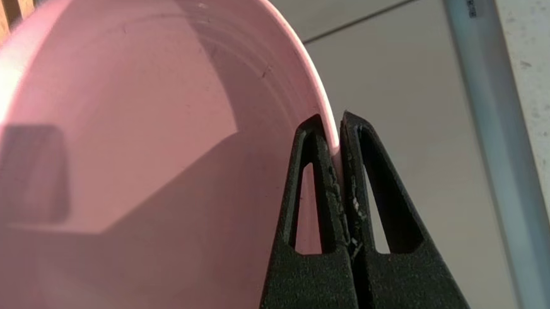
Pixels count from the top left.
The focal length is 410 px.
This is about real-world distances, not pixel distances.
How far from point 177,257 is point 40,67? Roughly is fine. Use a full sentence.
The estimated distance from point 177,257 to point 40,67 is 106mm.

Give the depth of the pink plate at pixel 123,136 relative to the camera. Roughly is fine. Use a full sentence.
The camera is separated from the pink plate at pixel 123,136 by 196mm.

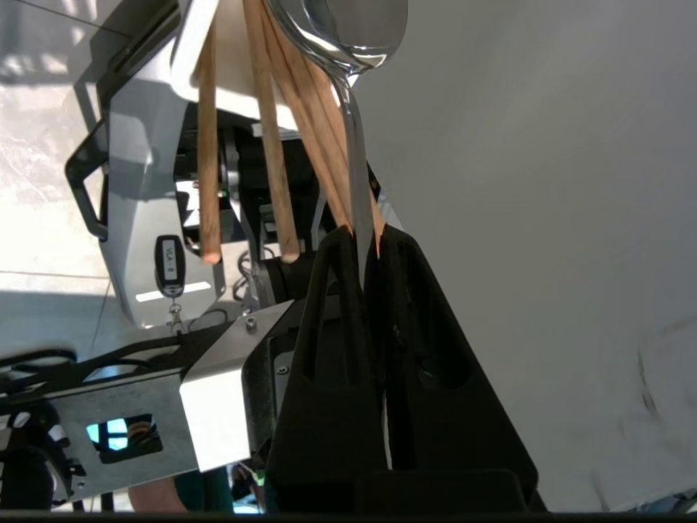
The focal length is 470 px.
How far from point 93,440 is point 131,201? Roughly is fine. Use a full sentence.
The estimated distance from point 93,440 to point 131,201 is 357mm.

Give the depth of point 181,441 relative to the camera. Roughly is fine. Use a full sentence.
The camera is separated from point 181,441 by 415mm.

